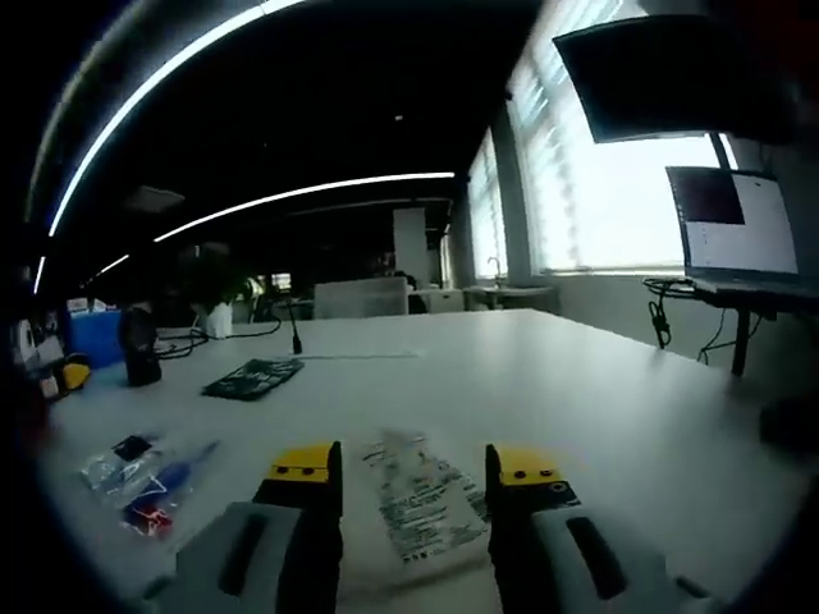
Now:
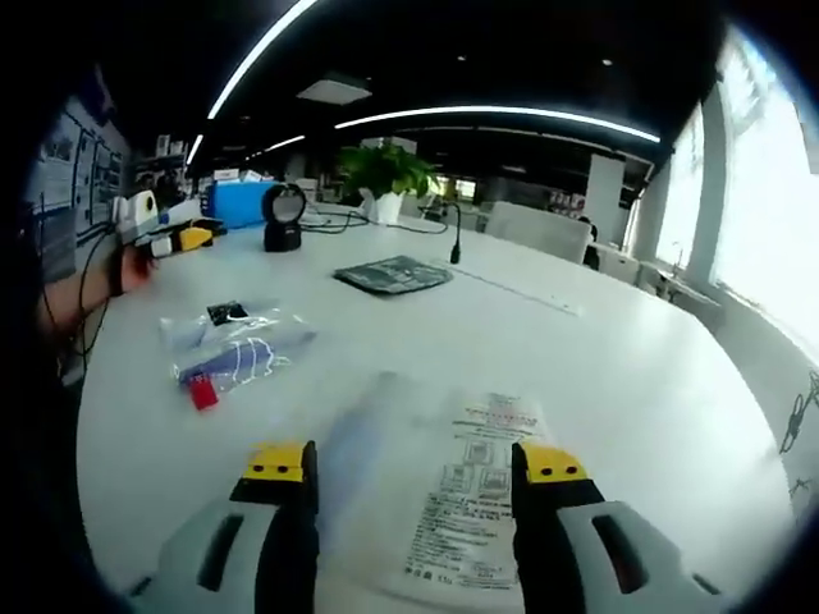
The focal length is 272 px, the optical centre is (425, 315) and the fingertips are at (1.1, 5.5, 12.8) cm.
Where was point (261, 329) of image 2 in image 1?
[169, 454]
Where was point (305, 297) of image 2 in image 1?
[188, 418]
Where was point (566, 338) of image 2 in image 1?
[419, 373]
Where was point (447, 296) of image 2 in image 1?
[305, 380]
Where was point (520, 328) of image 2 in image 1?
[377, 381]
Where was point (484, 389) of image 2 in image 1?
[372, 432]
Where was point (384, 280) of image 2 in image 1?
[248, 384]
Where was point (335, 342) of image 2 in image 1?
[232, 448]
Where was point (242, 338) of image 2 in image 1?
[158, 464]
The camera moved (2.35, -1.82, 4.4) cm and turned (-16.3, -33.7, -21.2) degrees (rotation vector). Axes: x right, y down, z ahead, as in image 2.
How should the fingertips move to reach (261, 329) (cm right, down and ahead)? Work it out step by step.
In image 1: (169, 454)
Lens distortion: too large to triangulate
Depth by eye ~ 22.1 cm
Right of the camera ~ -15.4 cm
Down from the camera ~ 1.3 cm
From the fingertips = (right, down, depth) - fingertips = (-15.4, 1.3, 22.1) - (1.1, 5.5, 12.8) = (-16.5, -4.2, 9.3) cm
If I closed now, would that point be between the fingertips? no
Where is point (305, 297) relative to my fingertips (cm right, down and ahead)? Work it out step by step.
In image 1: (188, 418)
Lens distortion: too large to triangulate
Depth by eye ~ 30.1 cm
Right of the camera ~ -14.4 cm
Down from the camera ~ -2.2 cm
From the fingertips = (right, down, depth) - fingertips = (-14.4, -2.2, 30.1) - (1.1, 5.5, 12.8) = (-15.5, -7.7, 17.3) cm
If I closed now, would that point be between the fingertips? no
